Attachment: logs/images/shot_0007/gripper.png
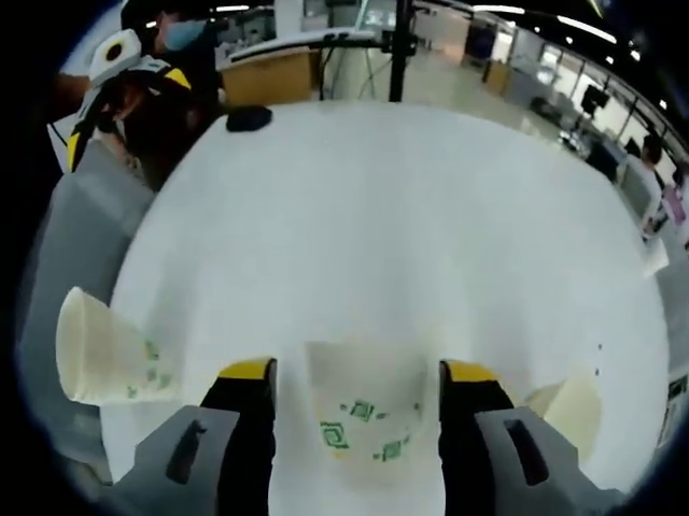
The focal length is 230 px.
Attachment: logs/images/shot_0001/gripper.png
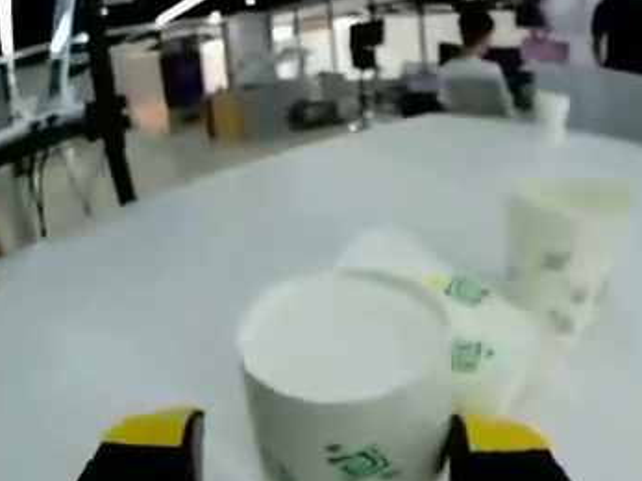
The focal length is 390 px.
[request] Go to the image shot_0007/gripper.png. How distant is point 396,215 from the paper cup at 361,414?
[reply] Taking depth into account, the paper cup at 361,414 and point 396,215 are 189 millimeters apart.
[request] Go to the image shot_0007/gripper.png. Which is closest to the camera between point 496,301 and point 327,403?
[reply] Looking at point 496,301 and point 327,403, the camera sits closer to point 327,403.
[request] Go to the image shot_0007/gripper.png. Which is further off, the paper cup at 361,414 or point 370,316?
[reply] From the camera's viewpoint, the farther of the paper cup at 361,414 and point 370,316 is point 370,316.
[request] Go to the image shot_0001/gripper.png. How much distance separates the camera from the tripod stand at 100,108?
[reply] The tripod stand at 100,108 sits 568 millimeters from the camera.
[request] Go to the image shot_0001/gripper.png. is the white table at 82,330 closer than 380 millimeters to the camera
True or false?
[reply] True
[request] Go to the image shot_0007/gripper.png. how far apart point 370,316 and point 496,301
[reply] Point 370,316 and point 496,301 are 124 millimeters apart.
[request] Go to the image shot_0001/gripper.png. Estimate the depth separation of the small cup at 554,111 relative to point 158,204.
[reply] The small cup at 554,111 is farther from the camera than point 158,204 by 258 millimeters.
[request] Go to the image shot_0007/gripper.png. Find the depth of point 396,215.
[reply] The estimated depth of point 396,215 from the camera is 235 millimeters.
